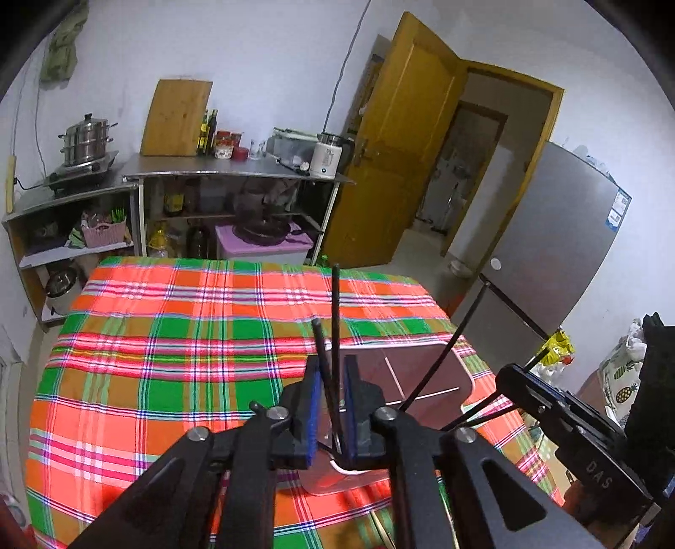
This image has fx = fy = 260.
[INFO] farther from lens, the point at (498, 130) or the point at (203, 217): the point at (498, 130)
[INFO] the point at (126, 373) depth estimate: 0.23 meters
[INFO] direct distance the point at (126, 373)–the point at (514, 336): 1.36 meters
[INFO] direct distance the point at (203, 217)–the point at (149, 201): 0.35 meters
